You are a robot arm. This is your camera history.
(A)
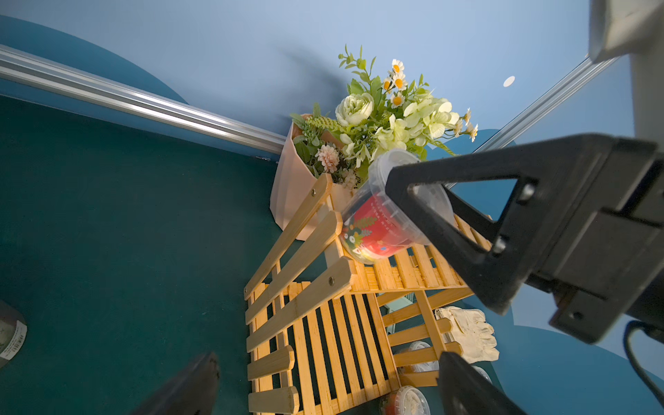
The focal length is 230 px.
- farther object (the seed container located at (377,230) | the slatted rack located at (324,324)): The slatted rack.
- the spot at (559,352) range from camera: 0.564 metres.
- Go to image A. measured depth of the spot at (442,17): 0.407 metres.
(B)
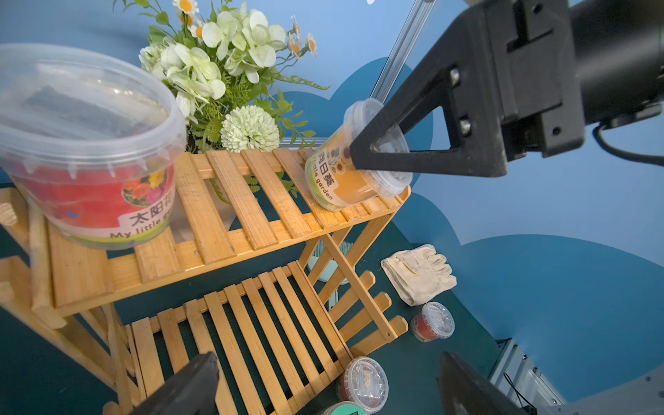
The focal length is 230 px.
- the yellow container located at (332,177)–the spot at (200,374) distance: 0.133 metres.
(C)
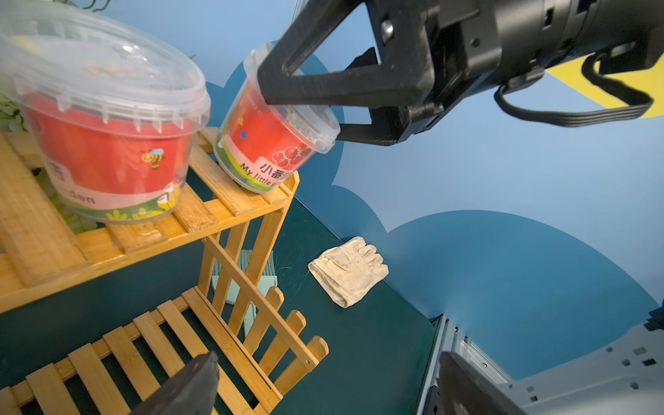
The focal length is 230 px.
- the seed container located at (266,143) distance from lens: 0.140 metres.
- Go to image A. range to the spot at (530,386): 0.599 metres.
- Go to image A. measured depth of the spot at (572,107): 0.576 metres.
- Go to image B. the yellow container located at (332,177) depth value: 0.175 metres.
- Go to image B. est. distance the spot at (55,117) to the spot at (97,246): 0.059 metres.
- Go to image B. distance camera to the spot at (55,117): 0.089 metres.
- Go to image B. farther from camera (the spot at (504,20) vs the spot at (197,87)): The spot at (197,87).
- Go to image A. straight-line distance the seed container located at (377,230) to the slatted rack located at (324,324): 0.319 metres.
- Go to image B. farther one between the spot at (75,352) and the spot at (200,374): The spot at (75,352).
